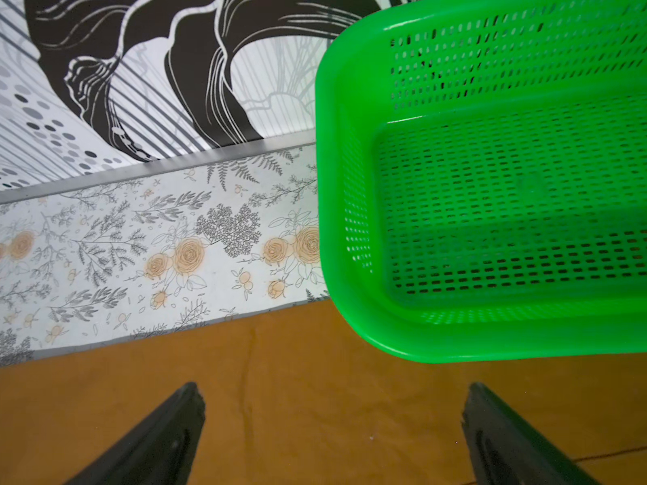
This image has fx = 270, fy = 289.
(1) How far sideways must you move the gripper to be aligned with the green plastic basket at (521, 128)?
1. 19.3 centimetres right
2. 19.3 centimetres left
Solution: 1. 19.3 centimetres right
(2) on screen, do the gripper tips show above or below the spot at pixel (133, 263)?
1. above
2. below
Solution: 2. below
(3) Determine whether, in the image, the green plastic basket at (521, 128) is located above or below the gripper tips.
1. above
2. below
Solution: 1. above
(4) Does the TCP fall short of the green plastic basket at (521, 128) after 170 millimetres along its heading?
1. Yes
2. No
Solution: 1. Yes
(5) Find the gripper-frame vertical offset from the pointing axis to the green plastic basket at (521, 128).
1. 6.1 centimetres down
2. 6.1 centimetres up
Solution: 2. 6.1 centimetres up
